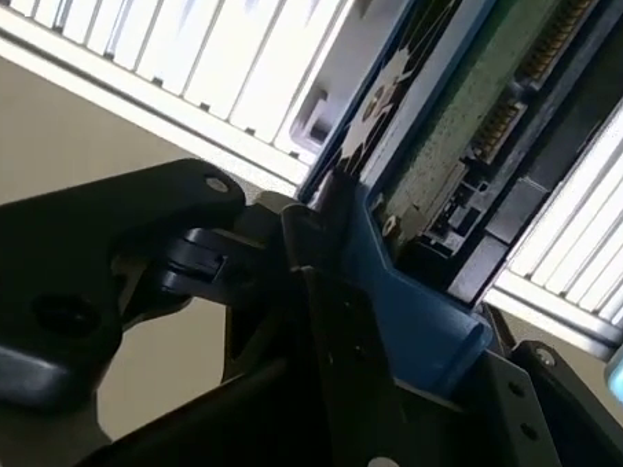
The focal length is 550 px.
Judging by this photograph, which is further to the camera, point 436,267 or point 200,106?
point 200,106

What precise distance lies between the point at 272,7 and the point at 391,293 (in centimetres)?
36.1

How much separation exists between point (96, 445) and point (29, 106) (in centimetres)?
139.9

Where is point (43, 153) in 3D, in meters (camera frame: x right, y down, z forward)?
(-0.626, -0.188, 1.325)

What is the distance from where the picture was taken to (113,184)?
10.0 cm

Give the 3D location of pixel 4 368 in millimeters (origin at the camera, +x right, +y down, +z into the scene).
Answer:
(-35, 16, 65)

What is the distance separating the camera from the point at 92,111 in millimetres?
1275

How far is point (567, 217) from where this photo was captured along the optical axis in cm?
45.8

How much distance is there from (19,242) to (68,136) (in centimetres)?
134.9

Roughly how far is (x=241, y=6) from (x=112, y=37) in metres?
0.10

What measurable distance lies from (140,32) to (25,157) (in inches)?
41.33

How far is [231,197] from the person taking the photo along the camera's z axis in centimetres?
11.3

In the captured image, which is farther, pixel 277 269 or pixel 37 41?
pixel 37 41

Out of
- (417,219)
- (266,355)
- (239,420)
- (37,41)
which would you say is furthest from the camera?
(37,41)

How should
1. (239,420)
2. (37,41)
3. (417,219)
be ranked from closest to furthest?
1. (239,420)
2. (417,219)
3. (37,41)

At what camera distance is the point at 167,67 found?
0.44m

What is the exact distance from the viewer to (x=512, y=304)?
495mm

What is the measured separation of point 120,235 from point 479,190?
0.07m

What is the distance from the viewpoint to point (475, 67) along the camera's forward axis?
0.12m

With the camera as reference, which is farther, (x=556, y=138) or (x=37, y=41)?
(x=37, y=41)

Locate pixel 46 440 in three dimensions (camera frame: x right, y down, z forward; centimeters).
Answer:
(-3.1, 2.4, 6.5)

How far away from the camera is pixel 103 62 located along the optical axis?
17.51 inches

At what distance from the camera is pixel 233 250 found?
0.11 metres
